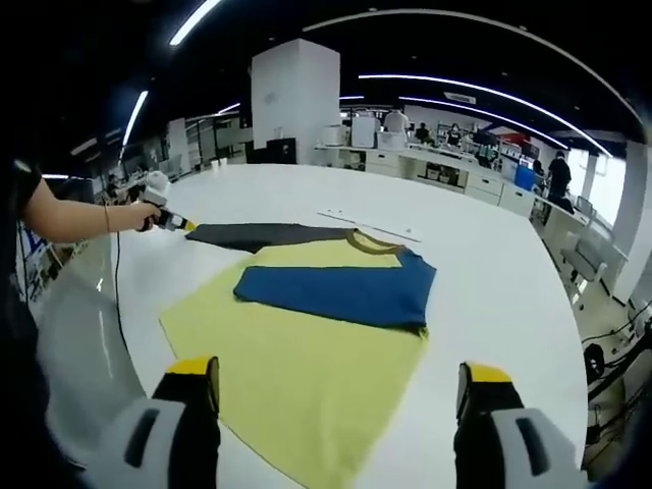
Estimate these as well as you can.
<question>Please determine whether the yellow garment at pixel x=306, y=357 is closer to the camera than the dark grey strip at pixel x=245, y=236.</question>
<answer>Yes.</answer>
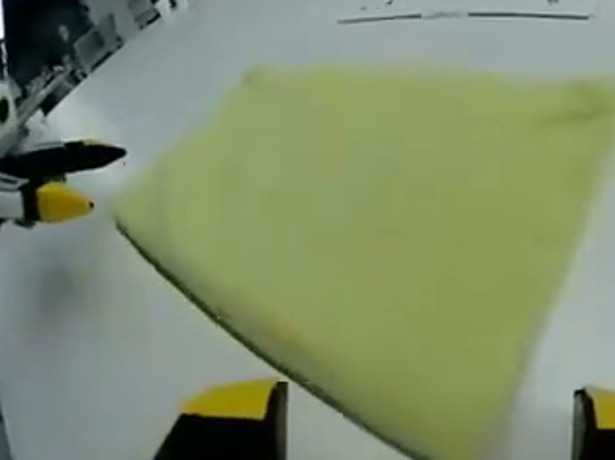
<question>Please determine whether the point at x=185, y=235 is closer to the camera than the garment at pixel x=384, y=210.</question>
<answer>No.</answer>
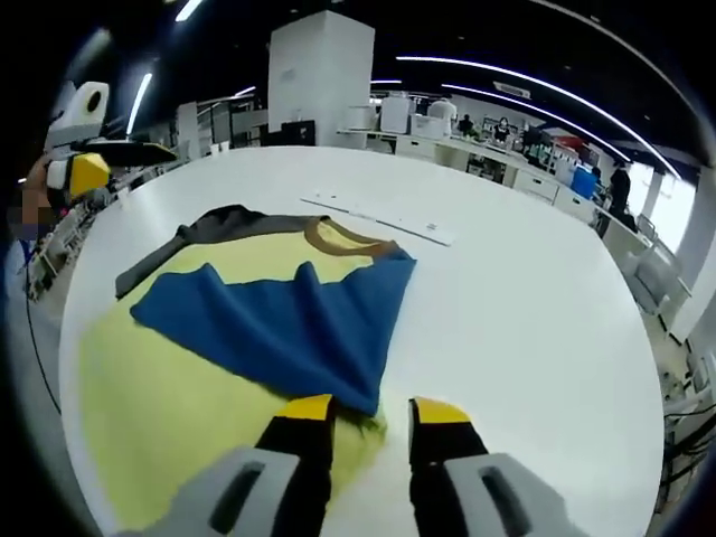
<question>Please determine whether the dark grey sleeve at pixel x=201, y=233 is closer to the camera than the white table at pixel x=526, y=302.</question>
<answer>No.</answer>
